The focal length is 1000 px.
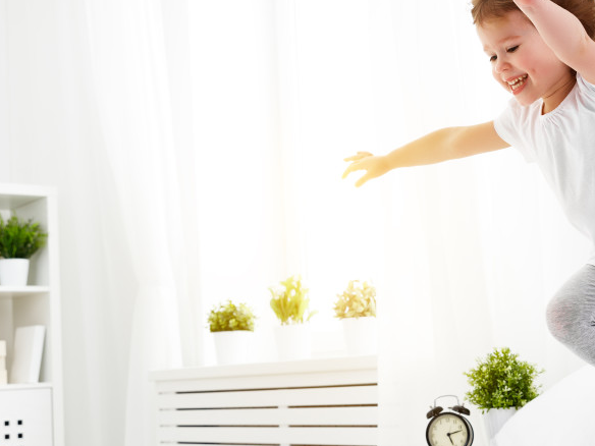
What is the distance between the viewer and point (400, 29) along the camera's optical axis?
2547 millimetres

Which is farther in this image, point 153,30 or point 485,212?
point 153,30

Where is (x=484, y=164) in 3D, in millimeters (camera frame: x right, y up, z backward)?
(467, 146, -2476)

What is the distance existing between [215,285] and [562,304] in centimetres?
216

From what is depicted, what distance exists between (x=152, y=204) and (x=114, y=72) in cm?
51

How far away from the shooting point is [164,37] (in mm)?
3802

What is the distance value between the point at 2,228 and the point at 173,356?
803 mm

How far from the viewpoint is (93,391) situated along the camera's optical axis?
3.65 m

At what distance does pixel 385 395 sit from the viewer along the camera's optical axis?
2.45 metres

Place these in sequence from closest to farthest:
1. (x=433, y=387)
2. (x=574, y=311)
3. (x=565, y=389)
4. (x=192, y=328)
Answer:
(x=574, y=311)
(x=565, y=389)
(x=433, y=387)
(x=192, y=328)

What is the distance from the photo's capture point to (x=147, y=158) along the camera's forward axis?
137 inches

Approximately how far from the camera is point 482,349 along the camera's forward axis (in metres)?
2.36

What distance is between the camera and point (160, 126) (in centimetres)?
354

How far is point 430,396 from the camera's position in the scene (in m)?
2.39

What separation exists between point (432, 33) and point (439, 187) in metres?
0.39

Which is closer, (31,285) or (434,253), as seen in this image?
(434,253)

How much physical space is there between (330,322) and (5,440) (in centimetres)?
119

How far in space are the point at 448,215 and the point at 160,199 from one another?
51.9 inches

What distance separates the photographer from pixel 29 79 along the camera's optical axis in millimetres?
4152

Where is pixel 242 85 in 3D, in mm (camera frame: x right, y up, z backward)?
(-207, 528, -3868)

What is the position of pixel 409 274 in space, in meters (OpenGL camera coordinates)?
(0.28, -0.13, -2.48)

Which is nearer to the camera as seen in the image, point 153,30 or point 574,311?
point 574,311

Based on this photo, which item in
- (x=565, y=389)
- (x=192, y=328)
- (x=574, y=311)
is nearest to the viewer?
(x=574, y=311)
